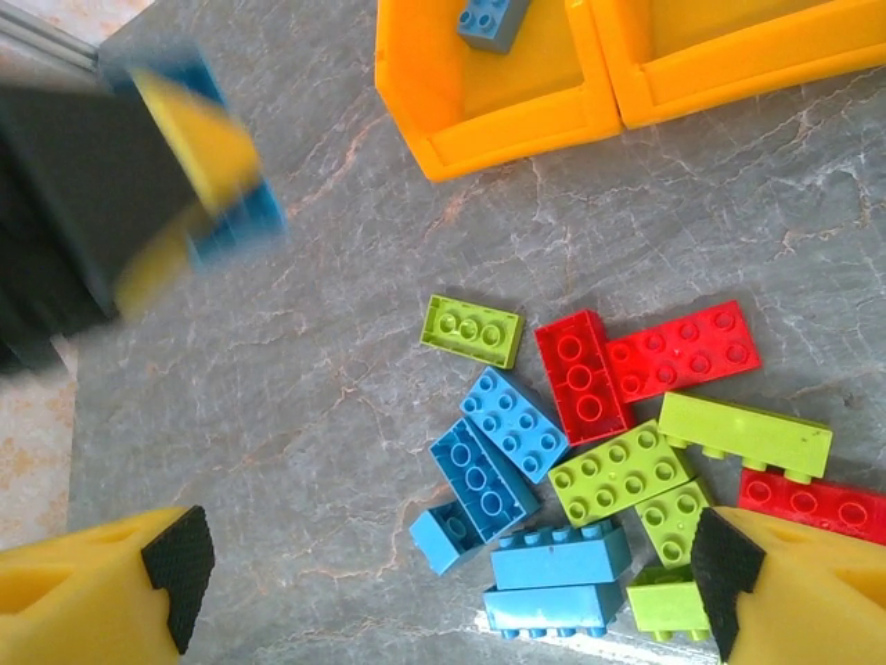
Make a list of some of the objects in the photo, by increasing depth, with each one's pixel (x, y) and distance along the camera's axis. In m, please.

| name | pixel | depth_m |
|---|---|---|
| red toy brick | [823, 504] | 0.218 |
| lime green toy brick | [762, 438] | 0.221 |
| lime green toy brick | [663, 603] | 0.236 |
| orange plastic bin | [666, 60] | 0.243 |
| red toy brick | [715, 342] | 0.247 |
| lime green toy brick | [670, 518] | 0.249 |
| lime green toy brick | [618, 474] | 0.264 |
| red toy brick | [589, 405] | 0.278 |
| lime green toy brick | [487, 335] | 0.325 |
| orange plastic bin | [460, 110] | 0.354 |

